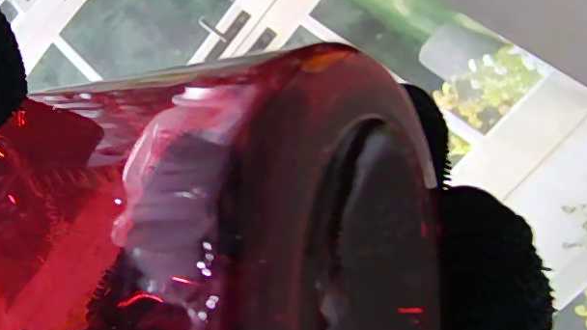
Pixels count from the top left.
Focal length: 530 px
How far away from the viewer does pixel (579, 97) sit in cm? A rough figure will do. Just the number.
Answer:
50
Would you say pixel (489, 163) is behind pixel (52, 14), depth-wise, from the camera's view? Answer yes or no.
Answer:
No.
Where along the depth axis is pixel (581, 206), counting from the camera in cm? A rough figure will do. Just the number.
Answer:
49
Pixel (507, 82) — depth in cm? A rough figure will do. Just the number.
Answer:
52
